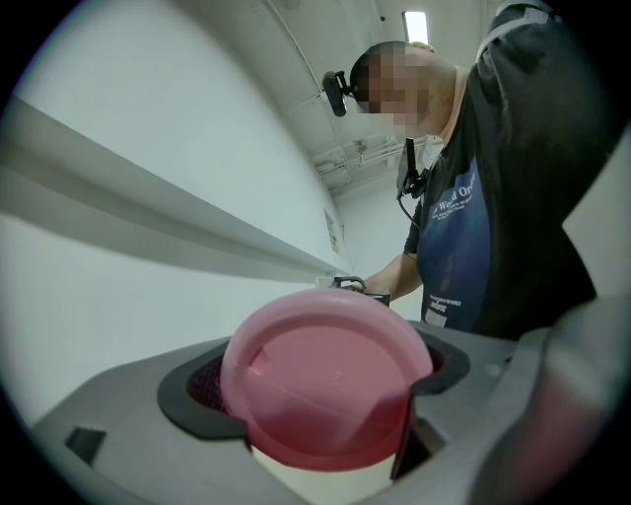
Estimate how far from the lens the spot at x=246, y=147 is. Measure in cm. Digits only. 60.4
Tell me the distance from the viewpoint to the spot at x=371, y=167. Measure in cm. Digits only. 258.8
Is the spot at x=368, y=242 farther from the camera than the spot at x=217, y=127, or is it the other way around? spot at x=368, y=242
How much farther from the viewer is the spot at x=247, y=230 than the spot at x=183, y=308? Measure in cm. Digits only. 20.8
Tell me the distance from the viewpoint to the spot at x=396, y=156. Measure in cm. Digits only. 231.7
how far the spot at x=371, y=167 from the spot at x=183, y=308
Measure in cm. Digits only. 323.5
